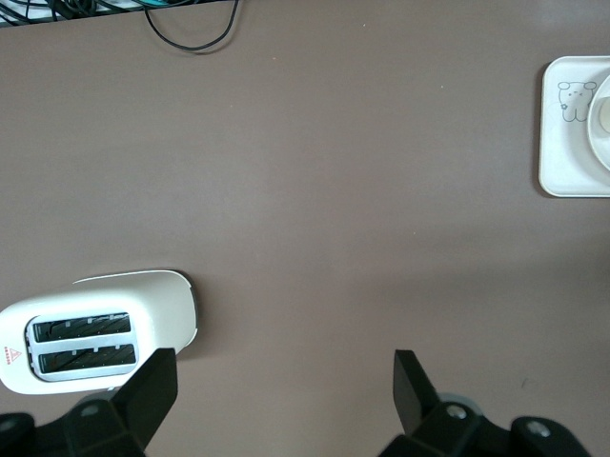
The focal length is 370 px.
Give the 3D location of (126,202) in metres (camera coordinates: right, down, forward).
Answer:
(-0.303, -0.051, 0.613)

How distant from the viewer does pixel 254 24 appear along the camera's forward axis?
0.59 meters

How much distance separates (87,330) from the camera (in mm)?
503

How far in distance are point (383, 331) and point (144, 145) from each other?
50.3 centimetres

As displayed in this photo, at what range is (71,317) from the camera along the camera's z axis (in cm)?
47.3

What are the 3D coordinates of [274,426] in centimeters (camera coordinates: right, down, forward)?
(-5.8, 33.0, 62.6)

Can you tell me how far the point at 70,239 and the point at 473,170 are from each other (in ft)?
2.23

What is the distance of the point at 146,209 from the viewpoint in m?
0.61

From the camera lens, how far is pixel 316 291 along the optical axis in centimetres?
61.3

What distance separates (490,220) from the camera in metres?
0.60

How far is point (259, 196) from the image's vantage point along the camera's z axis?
0.61 metres

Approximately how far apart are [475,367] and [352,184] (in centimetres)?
36.8

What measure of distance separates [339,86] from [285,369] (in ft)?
1.57

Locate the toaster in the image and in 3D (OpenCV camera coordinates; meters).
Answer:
[96, 329], at (-0.290, 0.134, 0.503)

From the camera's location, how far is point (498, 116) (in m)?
0.59
